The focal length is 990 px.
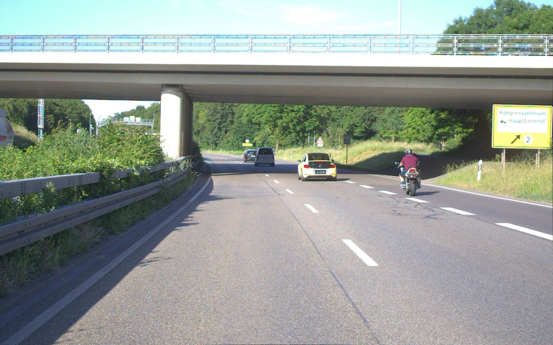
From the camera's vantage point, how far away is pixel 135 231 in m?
18.1

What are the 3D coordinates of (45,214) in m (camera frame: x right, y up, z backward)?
(-2.93, -0.58, -12.62)

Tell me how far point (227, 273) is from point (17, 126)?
36558 millimetres

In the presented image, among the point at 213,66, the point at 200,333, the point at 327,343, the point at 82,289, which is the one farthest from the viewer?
the point at 213,66

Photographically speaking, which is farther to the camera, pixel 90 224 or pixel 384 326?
pixel 90 224

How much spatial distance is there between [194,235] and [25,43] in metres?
43.1

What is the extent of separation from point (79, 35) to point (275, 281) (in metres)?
47.4

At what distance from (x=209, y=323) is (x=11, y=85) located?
68154 millimetres

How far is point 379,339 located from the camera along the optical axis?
8.04 metres

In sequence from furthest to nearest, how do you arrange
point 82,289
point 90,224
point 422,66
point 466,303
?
point 422,66
point 90,224
point 82,289
point 466,303

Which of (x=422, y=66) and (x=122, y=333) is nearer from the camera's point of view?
(x=122, y=333)

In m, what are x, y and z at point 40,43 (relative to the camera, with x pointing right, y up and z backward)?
(-13.73, 7.31, -57.77)

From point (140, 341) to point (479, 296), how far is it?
162 inches

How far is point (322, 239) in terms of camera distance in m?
17.0

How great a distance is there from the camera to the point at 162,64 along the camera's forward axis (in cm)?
5615

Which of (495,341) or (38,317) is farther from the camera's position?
(38,317)

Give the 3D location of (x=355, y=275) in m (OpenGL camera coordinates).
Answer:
(1.01, -1.32, -12.33)

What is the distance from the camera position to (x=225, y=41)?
5325 cm

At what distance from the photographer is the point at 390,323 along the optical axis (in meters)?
8.77

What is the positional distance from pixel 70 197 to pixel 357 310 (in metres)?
6.85

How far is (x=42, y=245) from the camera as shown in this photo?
11406 mm

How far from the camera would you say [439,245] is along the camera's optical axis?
16001mm

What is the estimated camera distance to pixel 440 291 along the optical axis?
1076cm
